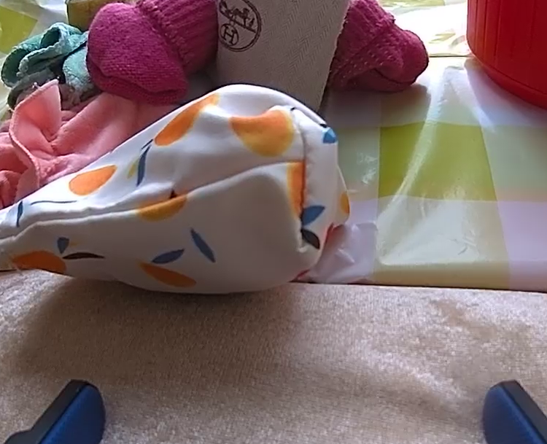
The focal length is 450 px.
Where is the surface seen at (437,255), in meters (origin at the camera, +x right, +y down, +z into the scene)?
(0.067, 0.013, 0.175)

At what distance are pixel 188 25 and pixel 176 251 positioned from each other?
0.503 ft

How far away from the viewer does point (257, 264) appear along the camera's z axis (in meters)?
0.115

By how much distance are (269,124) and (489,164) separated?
5.56 inches

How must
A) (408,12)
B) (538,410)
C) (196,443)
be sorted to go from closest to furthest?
1. (538,410)
2. (196,443)
3. (408,12)

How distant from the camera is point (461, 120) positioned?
226mm

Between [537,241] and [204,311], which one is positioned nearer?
[204,311]

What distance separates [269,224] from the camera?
10.6 cm

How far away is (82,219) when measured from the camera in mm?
118

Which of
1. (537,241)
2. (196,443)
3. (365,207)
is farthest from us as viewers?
(365,207)

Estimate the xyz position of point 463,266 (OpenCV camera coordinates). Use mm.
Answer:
(76, 17, 169)

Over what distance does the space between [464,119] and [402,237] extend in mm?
91

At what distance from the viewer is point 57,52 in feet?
0.774

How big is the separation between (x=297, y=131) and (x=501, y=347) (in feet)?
0.280

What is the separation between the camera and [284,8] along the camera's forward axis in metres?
0.197

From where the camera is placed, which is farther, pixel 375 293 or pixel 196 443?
pixel 375 293

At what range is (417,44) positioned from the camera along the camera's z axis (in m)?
0.236

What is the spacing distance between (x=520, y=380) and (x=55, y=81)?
242mm

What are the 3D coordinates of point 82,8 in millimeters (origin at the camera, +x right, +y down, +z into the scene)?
(-135, -152, 270)

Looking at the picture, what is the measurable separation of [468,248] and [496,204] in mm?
30

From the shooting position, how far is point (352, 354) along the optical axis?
12.3 cm

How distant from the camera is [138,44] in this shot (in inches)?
8.41

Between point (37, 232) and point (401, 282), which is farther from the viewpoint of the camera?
point (401, 282)
